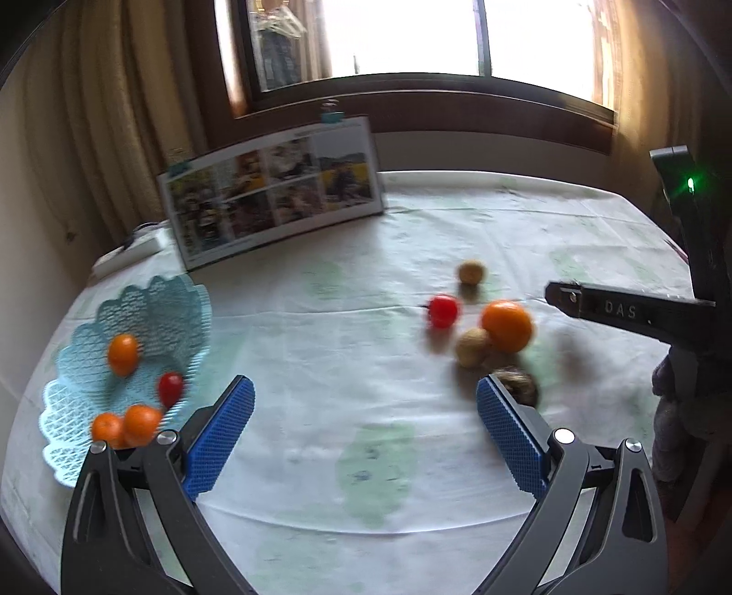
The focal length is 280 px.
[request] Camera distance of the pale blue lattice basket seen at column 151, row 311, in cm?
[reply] 23.1
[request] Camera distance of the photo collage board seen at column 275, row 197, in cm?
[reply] 33.3
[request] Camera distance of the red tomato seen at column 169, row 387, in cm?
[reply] 16.8
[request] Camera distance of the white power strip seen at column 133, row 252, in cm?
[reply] 38.2
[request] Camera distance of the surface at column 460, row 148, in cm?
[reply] 63.4
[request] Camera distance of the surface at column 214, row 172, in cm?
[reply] 29.6
